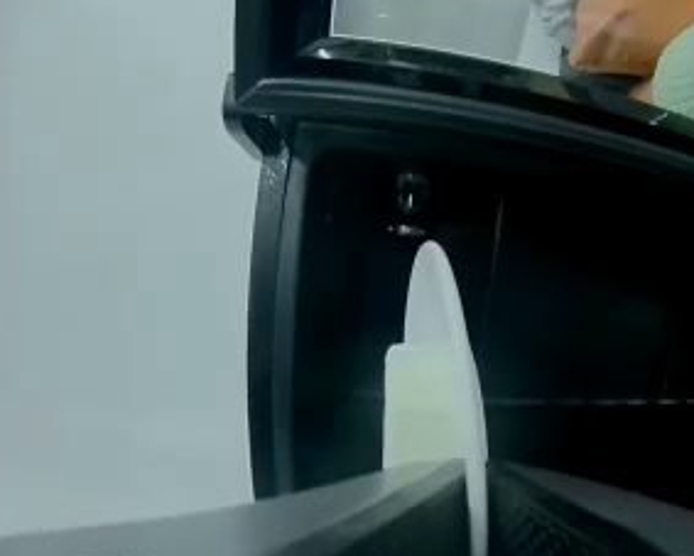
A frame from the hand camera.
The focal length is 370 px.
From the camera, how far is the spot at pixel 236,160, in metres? Its depth is about 0.751m.
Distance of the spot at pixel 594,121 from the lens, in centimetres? About 18.6cm from the camera.
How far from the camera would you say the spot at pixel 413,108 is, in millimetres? Roughly 191mm.
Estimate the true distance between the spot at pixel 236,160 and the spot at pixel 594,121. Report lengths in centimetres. Roughly 68.7cm.
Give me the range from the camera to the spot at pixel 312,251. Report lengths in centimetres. 27.2cm.
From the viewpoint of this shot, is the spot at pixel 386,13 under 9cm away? No
